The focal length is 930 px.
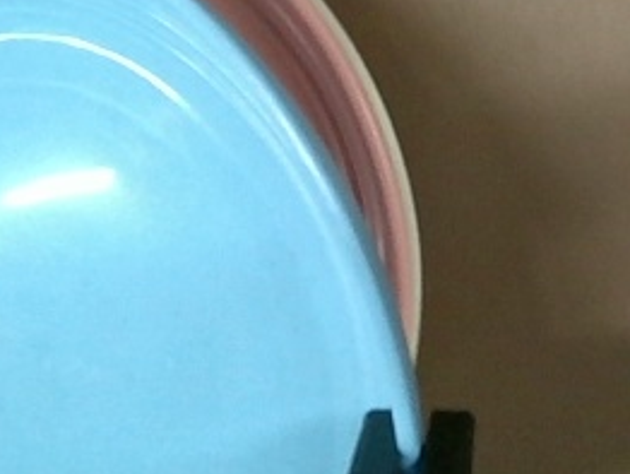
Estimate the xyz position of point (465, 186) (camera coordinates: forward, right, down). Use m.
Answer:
(0.224, 0.037, -0.012)

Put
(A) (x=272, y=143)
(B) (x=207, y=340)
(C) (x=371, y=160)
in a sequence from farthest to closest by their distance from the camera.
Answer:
(C) (x=371, y=160)
(B) (x=207, y=340)
(A) (x=272, y=143)

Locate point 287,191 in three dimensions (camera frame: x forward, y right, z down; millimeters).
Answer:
(154, -4, -8)

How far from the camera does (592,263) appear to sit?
0.216 meters

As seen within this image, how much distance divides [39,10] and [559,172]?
118 millimetres

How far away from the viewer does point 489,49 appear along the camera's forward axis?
8.42 inches

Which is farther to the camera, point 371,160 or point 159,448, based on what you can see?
point 371,160

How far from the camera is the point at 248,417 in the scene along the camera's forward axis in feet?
0.564

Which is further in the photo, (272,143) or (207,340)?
(207,340)

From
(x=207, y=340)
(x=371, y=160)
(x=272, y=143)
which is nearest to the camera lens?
(x=272, y=143)

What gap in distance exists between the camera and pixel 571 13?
8.04 inches

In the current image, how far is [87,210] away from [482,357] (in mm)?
106

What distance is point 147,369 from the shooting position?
17.6 cm

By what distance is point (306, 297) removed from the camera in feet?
0.531

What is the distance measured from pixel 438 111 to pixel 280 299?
0.079 meters

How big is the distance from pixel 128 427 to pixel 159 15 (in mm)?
75

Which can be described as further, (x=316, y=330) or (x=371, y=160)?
(x=371, y=160)

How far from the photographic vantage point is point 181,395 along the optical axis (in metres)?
0.175

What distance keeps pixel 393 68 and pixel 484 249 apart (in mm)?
49

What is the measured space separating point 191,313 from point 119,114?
3.7cm

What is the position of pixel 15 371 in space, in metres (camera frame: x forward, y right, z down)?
(0.184, -0.053, 0.024)

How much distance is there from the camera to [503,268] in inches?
8.84

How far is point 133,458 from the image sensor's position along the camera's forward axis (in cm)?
18.2
